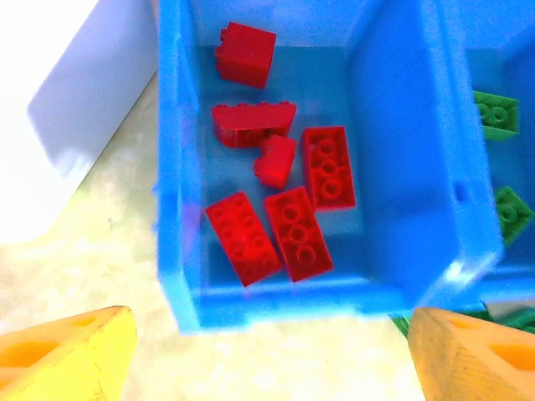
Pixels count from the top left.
Teleop here, how wide is the red lego at pixel (290,213) so I can set the jaws? Maybe 1.3 inches.
How long is the red lego at pixel (290,213) in reality? My estimate is 2.5 inches.
How far into the scene is the blue tray at pixel (370,67), counting from the camera? Its depth is about 9.9 inches.
